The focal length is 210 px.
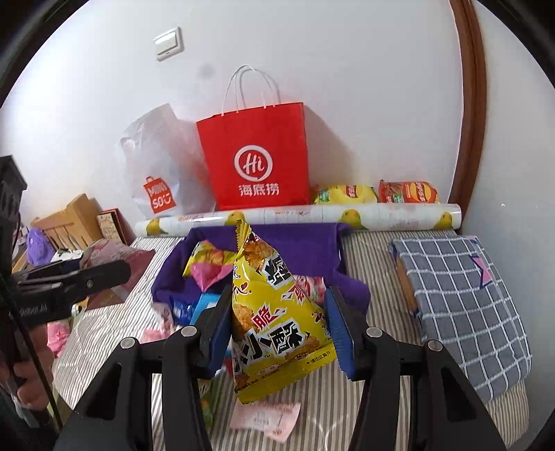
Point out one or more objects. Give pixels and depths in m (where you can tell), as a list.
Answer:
- checked grey cloth (461, 308)
- yellow snack bag (273, 312): 0.094 m

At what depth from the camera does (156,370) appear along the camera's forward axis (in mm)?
60

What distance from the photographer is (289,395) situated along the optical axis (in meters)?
0.21

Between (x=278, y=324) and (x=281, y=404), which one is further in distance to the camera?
(x=281, y=404)

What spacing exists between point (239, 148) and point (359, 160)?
0.31 meters

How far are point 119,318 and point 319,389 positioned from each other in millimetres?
392

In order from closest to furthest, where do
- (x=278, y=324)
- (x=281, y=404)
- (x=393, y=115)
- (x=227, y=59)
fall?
1. (x=278, y=324)
2. (x=281, y=404)
3. (x=227, y=59)
4. (x=393, y=115)

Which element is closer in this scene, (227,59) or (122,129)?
(227,59)

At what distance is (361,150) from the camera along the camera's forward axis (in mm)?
498

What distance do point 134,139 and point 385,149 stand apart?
0.62m

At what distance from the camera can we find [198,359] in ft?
0.21

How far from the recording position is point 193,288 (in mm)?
365

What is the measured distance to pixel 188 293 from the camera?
14.04 inches

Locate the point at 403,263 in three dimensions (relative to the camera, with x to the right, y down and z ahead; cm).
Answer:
(20.6, 4.7, 32.1)

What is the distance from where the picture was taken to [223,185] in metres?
0.49

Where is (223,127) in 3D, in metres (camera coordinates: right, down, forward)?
(-0.122, -0.227, 0.396)

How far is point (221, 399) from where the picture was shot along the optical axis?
0.688 ft

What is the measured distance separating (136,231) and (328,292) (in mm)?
610
